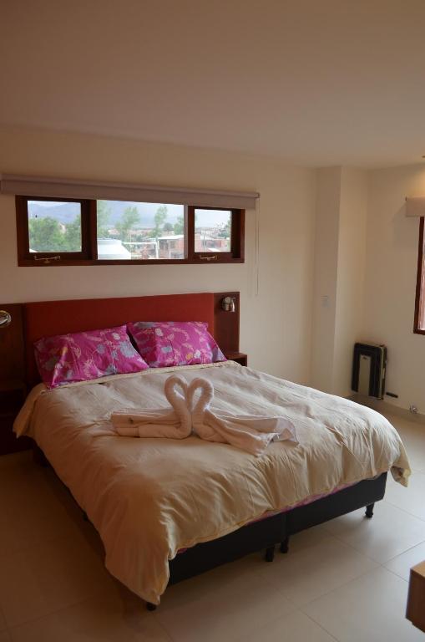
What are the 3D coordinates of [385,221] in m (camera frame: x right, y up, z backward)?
(1.59, 0.92, -4.75)

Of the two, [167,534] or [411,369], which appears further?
[411,369]

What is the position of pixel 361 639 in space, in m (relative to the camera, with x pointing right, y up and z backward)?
(0.59, -1.27, -2.07)

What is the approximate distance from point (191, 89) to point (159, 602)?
2391 mm

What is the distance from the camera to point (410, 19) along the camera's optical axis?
182cm

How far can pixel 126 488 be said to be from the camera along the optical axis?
211cm

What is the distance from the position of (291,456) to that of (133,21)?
1.92 metres

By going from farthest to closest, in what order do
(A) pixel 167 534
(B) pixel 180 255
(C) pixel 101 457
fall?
1. (B) pixel 180 255
2. (C) pixel 101 457
3. (A) pixel 167 534

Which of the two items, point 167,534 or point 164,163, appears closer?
point 167,534

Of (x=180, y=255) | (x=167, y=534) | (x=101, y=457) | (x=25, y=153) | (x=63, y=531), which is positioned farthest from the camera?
(x=180, y=255)

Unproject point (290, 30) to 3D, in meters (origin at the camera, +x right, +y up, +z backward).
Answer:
(0.29, 1.07, -1.92)

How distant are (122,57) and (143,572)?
208cm

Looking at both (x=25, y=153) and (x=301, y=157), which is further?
(x=301, y=157)

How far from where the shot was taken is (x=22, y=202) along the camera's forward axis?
356cm

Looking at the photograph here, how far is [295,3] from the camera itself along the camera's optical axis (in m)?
1.71

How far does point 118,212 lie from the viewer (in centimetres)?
400

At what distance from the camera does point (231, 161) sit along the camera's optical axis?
14.5 feet

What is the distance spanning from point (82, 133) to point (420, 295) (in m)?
3.08

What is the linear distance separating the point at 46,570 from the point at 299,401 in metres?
1.61

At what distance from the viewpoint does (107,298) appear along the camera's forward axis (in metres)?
3.94

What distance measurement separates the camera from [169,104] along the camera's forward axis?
2.89 meters

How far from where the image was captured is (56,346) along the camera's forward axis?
137 inches

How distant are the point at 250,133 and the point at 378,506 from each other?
100 inches
